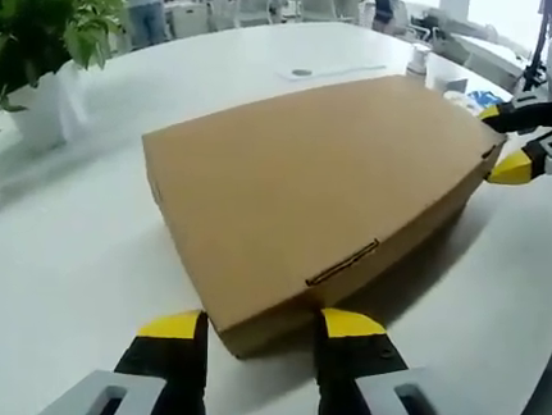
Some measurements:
**Question:** Less than 100 millimeters from the camera: is that where point <146, 241> is?
a) No
b) Yes
**Answer:** a

**Question:** Less than 93 millimeters from the camera: is that where point <232, 183> is?
a) No
b) Yes
**Answer:** a

**Question:** Less than 300 millimeters from the camera: is that where point <437, 264> is?
a) No
b) Yes
**Answer:** b

**Question:** Less than 6000 millimeters from the camera: is that where point <365, 12> is?
a) Yes
b) No
**Answer:** a

**Question:** Less than 300 millimeters from the camera: is that where point <172, 297> is?
a) Yes
b) No
**Answer:** a

**Question:** Less than 170 millimeters from the camera: is that where point <71, 162> is?
a) No
b) Yes
**Answer:** a

**Question:** How far into the scene is point <261, 17>, counting from the camera?
a) 5190 millimeters
b) 2453 millimeters
c) 1686 millimeters
d) 3568 millimeters
**Answer:** b

**Question:** Using depth, how far is point <437, 264> from point <172, 297>?
a) 50 millimeters
b) 137 millimeters
c) 83 millimeters
d) 226 millimeters
**Answer:** d

